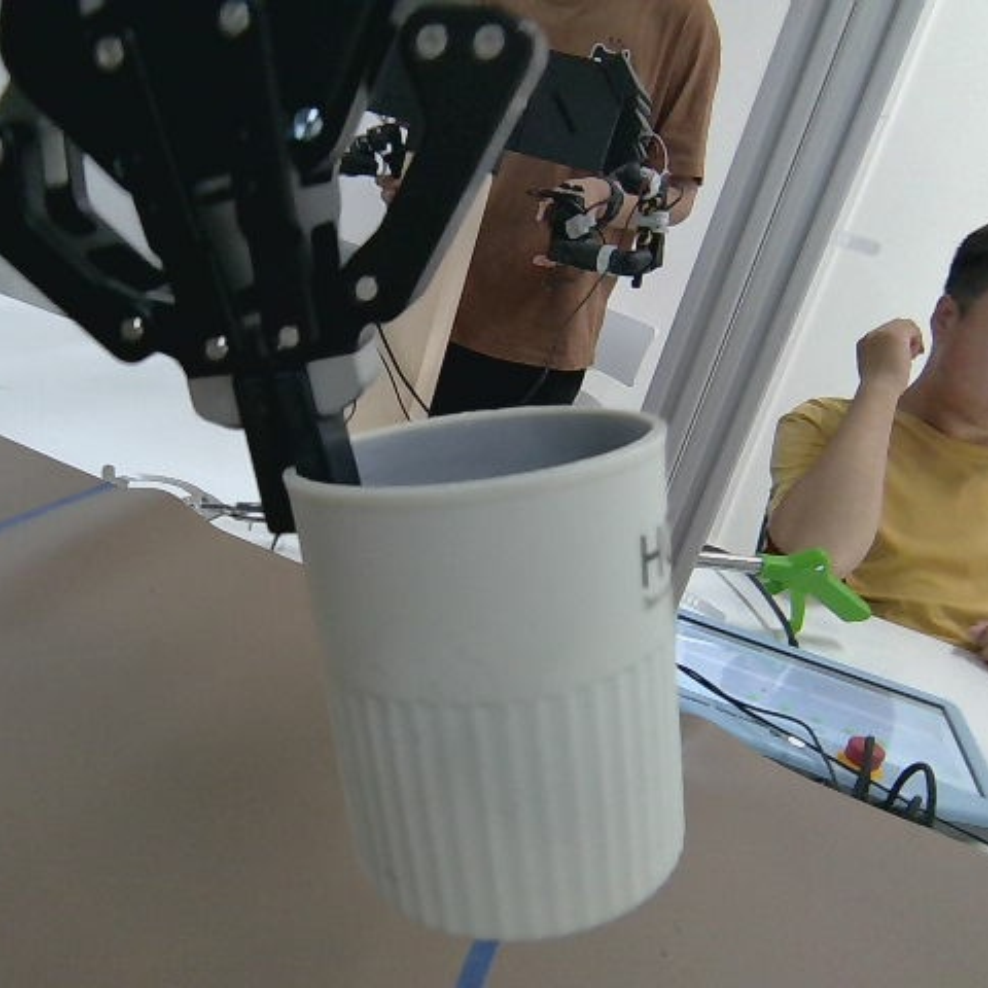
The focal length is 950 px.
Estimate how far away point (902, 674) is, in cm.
106.7
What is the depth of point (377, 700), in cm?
19.0
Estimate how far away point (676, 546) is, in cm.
57.4
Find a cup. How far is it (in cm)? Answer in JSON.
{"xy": [488, 577], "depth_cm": 17.1}
